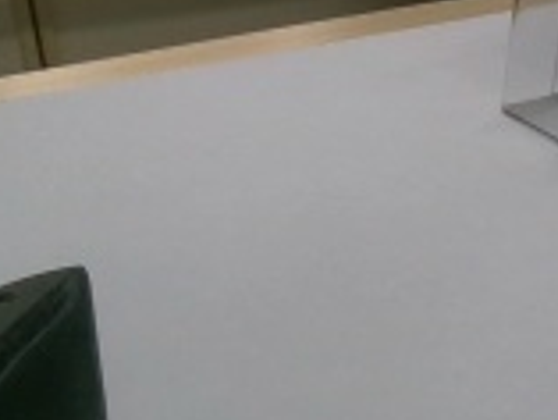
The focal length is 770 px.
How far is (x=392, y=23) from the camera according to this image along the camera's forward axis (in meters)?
0.631

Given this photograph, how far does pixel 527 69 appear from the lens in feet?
1.304

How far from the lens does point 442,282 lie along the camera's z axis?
0.289 meters

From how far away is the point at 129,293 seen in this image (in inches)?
11.41

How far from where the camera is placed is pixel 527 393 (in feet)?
0.778

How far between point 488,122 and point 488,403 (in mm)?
214

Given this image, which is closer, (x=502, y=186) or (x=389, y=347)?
(x=389, y=347)

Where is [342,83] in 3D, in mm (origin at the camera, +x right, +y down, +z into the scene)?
(39, -75, 462)

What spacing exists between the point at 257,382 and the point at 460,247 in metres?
0.109

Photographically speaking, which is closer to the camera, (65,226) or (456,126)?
(65,226)

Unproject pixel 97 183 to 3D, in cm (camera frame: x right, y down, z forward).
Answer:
(-8.0, -1.1, 36.2)

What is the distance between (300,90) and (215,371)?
0.236 metres

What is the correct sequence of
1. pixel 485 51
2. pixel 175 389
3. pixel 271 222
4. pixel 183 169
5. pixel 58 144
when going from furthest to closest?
pixel 485 51
pixel 58 144
pixel 183 169
pixel 271 222
pixel 175 389

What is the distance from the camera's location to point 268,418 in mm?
233

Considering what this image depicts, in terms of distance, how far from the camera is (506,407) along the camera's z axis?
0.232m

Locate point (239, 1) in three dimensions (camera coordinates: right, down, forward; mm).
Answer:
(-77, -444, 1702)

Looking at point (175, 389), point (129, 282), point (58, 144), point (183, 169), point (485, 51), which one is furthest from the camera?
point (485, 51)

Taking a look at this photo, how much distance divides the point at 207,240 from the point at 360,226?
0.208 feet

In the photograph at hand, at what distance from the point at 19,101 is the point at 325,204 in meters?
0.196

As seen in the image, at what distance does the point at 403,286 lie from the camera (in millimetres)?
288

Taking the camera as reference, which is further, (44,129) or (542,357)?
(44,129)

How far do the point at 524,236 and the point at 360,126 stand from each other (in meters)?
0.125

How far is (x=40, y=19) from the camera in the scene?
152.9 centimetres
